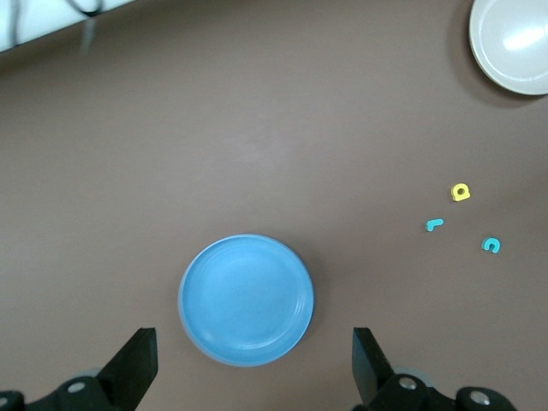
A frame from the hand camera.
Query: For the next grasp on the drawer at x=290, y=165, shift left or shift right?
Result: I don't see any drawer in this image.
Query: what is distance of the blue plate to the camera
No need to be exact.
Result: 507 mm.
